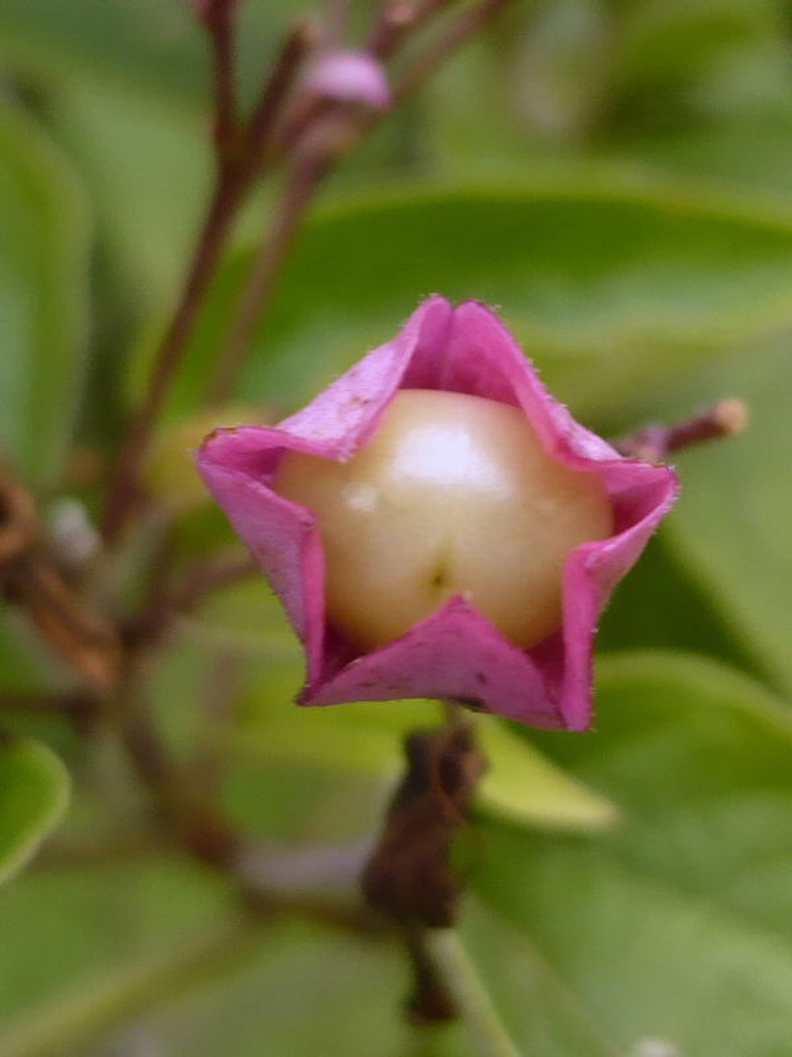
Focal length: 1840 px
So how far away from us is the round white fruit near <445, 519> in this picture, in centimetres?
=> The round white fruit near <445, 519> is at a depth of 4.8 centimetres.
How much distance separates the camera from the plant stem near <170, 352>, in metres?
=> From the viewpoint of this photo, the plant stem near <170, 352> is 0.069 metres away.
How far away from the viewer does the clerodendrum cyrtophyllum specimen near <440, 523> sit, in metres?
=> Along the camera's viewing axis, the clerodendrum cyrtophyllum specimen near <440, 523> is 0.048 metres out.
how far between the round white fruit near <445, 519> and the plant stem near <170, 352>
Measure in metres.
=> The straight-line distance between the round white fruit near <445, 519> and the plant stem near <170, 352> is 0.024 metres.
